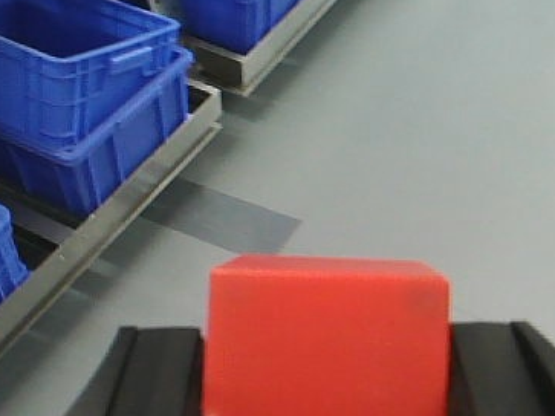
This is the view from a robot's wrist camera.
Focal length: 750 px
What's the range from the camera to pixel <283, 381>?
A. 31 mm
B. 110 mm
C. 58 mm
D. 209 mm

B

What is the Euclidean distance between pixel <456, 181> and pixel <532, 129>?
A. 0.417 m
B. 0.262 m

B

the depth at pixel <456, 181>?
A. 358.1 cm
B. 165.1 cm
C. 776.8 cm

B

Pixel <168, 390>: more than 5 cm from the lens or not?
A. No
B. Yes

B

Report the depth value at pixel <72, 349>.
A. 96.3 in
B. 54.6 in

B

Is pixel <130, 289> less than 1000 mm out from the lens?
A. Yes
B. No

B

